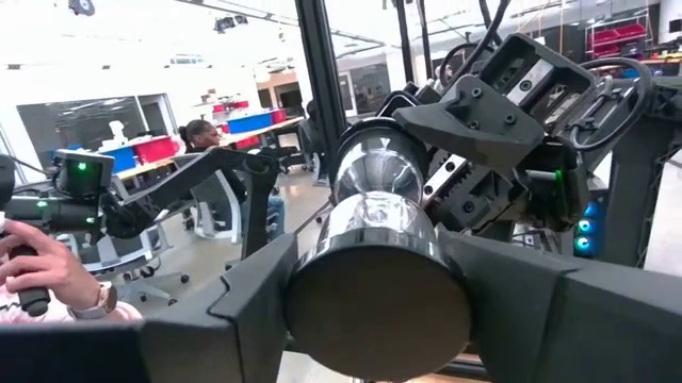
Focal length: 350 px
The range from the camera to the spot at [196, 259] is 3207 millimetres.
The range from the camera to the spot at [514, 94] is 201 millimetres.
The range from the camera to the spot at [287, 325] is 88 millimetres.
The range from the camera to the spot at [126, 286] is 2787 millimetres.
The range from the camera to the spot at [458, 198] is 221 millimetres.
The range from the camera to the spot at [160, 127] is 4802 millimetres.
